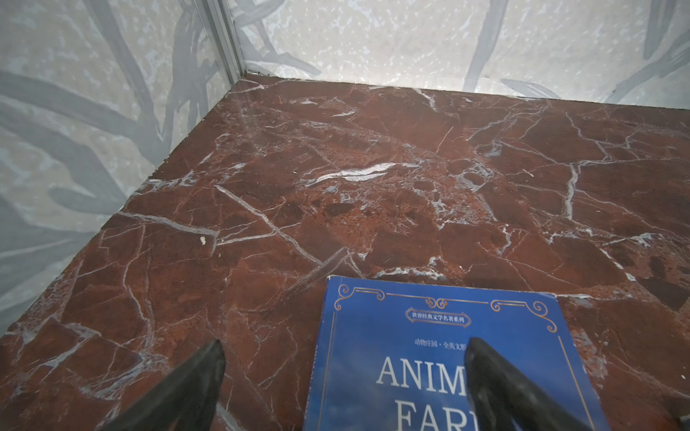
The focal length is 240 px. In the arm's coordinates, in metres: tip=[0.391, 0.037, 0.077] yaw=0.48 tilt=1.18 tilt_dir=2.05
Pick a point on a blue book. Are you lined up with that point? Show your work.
Blue book: pixel (389, 374)
Going straight down, the gripper lands at: (345, 376)
Offset right in the picture ~ 0.025 m
Offset up in the picture ~ 0.000 m
Picture right, in the arm's axes = (cos(yaw), sin(yaw)) = (cos(0.48), sin(0.48)) = (0.887, 0.462)
Picture up, in the arm's axes = (-sin(yaw), cos(yaw)) = (-0.462, 0.887)
Move = offset right * picture right + offset up * picture up = 0.025 * (0.887, 0.462) + 0.000 * (-0.462, 0.887) = (0.022, 0.012) m
Goal = tip + move = (0.391, 0.037) + (0.022, 0.012) = (0.413, 0.049) m
Distance to move = sqrt(0.022**2 + 0.012**2) = 0.025 m
Lined up (within 0.02 m)? 0.025 >= 0.02, so no
